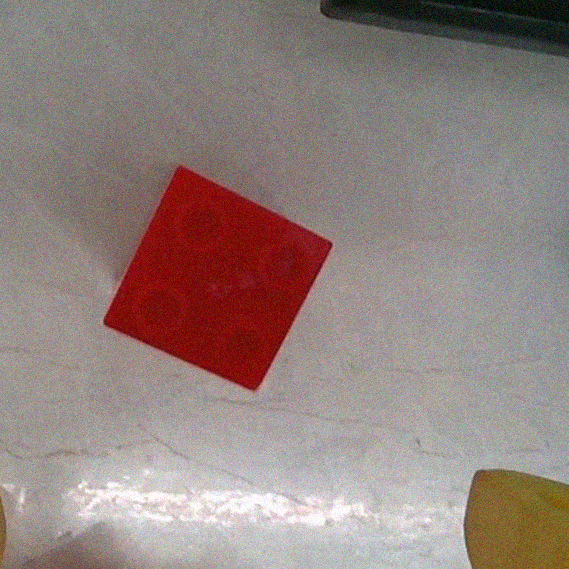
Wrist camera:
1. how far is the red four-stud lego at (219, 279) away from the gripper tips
1.5 inches.
